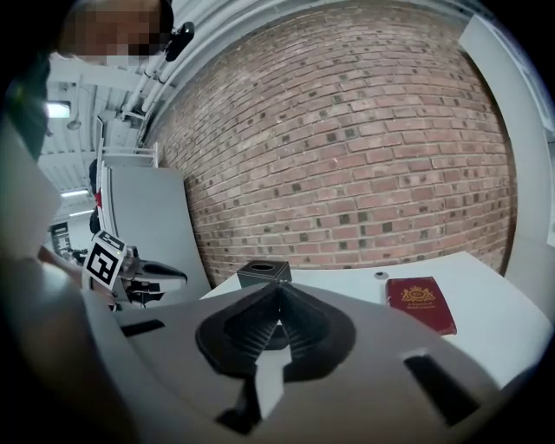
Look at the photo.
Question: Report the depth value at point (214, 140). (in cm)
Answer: 73.2 cm or so.

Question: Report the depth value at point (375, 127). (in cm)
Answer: 39.6 cm or so.

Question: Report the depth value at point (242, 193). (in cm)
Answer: 70.9 cm or so.

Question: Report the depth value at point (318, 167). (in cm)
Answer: 52.7 cm or so.

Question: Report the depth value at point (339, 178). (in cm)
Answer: 50.2 cm or so.

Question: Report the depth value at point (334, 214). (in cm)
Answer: 53.8 cm or so.

